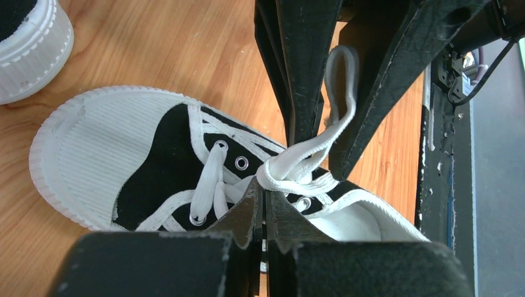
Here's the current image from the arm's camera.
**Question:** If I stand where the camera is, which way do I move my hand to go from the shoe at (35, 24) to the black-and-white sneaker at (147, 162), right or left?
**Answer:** Right.

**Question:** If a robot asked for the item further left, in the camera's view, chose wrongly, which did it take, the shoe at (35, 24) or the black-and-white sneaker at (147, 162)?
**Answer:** The black-and-white sneaker.

